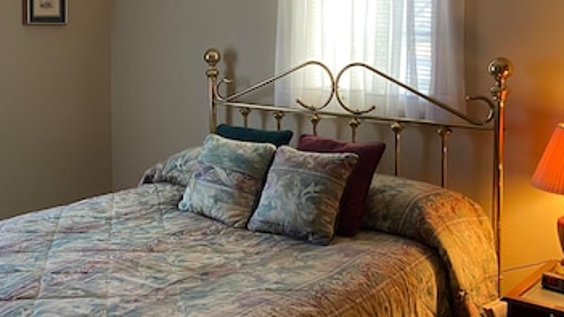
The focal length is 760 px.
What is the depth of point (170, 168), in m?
3.738
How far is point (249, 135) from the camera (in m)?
3.594
